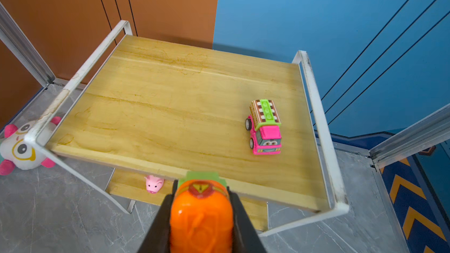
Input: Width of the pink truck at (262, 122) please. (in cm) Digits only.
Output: 3.7
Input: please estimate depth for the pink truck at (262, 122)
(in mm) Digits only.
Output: 183
